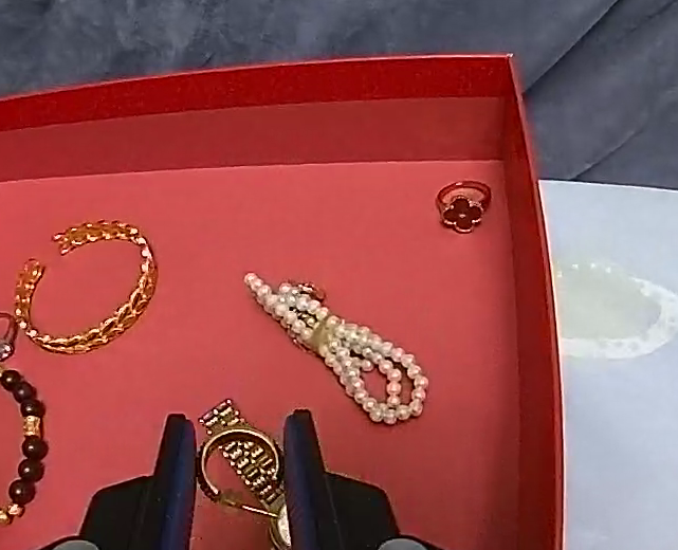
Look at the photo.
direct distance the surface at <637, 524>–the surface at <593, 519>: 1.4 cm
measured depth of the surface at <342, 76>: 22.5 cm
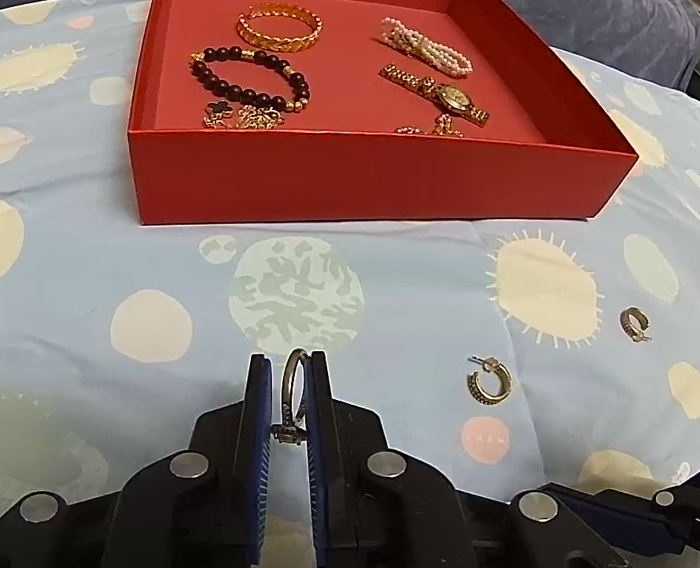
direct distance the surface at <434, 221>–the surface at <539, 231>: 6.0 cm
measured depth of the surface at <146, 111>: 19.1 cm
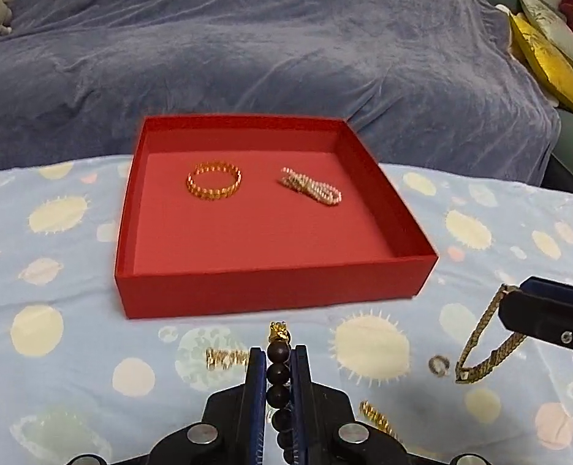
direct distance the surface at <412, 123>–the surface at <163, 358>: 85.9 cm
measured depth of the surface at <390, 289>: 29.7 cm
